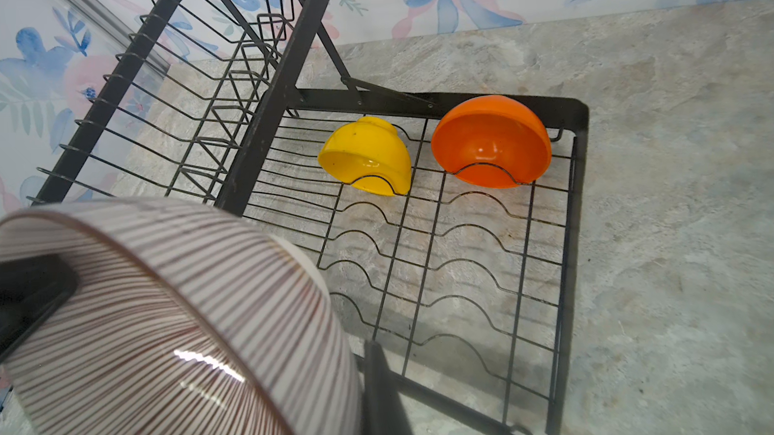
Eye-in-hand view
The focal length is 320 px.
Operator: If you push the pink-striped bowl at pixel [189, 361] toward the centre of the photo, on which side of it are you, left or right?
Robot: Left
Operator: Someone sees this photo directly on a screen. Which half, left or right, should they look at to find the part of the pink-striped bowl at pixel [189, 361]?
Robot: Left
